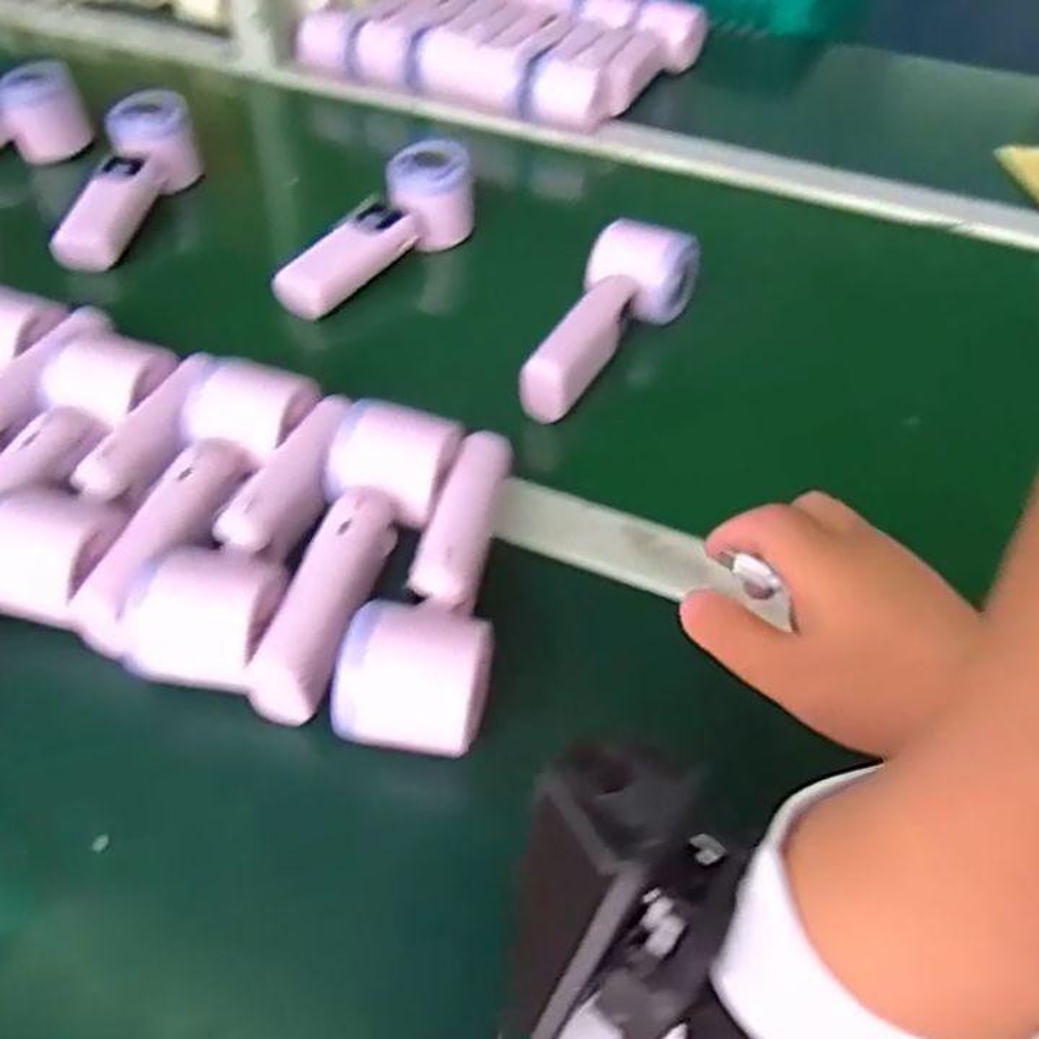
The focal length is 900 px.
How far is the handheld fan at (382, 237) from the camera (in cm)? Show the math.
Edge pixels: (297, 316), (466, 148)
Actual size: about 16.6 cm
Size in the image = sqrt((466 - 297)^2 + (316 - 148)^2) = 238 px
Distance = focal length * actual size / size in the image = 900 * 16.6 / 238 = 62.8 cm
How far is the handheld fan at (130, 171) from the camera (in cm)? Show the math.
Edge pixels: (177, 92), (96, 272)
Actual size: about 14.6 cm
Size in the image = sqrt((177 - 96)^2 + (272 - 92)^2) = 197 px
Distance = focal length * actual size / size in the image = 900 * 14.6 / 197 = 66.7 cm
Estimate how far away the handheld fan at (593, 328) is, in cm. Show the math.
Edge pixels: (667, 228), (553, 423)
Actual size: about 14.0 cm
Size in the image = sqrt((667 - 553)^2 + (423 - 228)^2) = 226 px
Distance = focal length * actual size / size in the image = 900 * 14.0 / 226 = 55.8 cm
